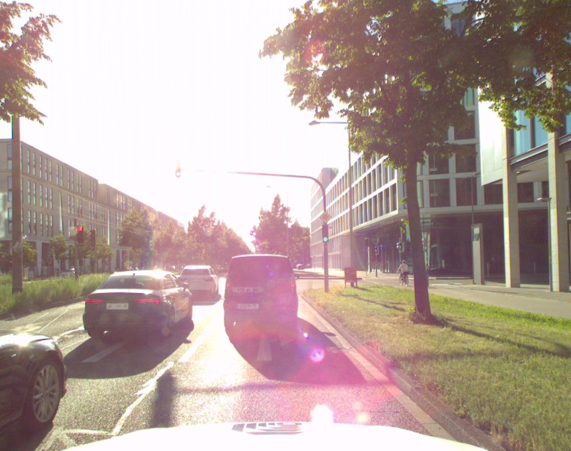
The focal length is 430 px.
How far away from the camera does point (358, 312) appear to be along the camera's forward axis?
11.5 m

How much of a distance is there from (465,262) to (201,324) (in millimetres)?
45002

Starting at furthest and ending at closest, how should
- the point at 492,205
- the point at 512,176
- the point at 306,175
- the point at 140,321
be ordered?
the point at 492,205
the point at 512,176
the point at 306,175
the point at 140,321

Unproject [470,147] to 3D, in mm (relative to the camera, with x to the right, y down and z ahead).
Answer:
(4125, -1703, 10098)

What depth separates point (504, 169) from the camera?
26.7 m

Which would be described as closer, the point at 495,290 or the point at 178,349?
the point at 178,349

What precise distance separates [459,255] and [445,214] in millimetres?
4822

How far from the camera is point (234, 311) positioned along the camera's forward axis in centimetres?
951

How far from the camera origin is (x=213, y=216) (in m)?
65.1

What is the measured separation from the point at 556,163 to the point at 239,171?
613 inches

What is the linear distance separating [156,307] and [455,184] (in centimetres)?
4316

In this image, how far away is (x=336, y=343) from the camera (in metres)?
8.34

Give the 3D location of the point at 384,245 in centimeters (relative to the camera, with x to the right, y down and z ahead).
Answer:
(1260, 273, 5605)

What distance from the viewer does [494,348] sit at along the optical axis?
6.90 metres

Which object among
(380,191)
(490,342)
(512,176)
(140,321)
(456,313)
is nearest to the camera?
(490,342)

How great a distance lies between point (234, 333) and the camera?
9.39 meters

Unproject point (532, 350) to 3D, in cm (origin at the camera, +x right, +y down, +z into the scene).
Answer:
(383, 194, 682)

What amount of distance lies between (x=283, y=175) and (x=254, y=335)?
1233 cm

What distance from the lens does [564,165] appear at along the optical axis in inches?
870

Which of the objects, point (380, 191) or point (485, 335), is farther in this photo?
point (380, 191)

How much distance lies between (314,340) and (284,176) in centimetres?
1279

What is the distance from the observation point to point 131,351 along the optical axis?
7.30 m

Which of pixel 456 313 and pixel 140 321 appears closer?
pixel 140 321
